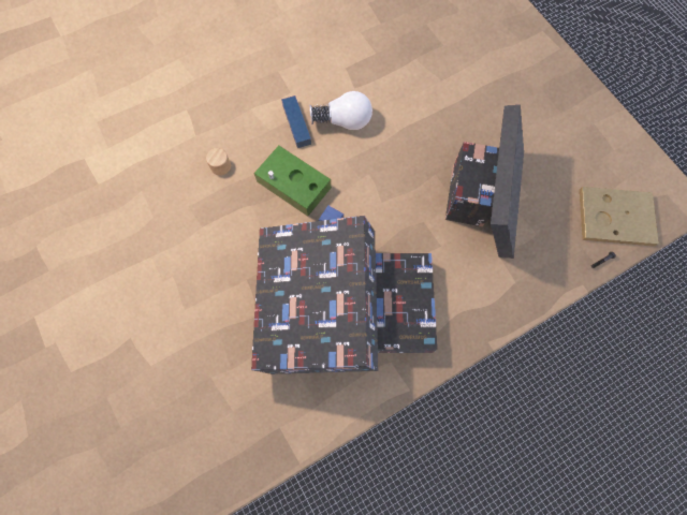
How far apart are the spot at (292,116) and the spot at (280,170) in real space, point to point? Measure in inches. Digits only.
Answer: 3
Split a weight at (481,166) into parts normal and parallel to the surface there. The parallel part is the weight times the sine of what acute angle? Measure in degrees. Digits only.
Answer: 0
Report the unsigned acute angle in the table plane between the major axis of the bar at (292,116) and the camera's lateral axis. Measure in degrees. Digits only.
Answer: 72
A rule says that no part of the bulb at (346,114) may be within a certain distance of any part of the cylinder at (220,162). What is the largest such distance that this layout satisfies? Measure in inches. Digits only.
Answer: 4
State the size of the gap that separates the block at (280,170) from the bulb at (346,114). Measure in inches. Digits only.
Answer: 2
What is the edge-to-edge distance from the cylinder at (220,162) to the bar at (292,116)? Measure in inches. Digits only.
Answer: 3
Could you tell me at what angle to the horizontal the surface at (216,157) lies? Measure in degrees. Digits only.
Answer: 0
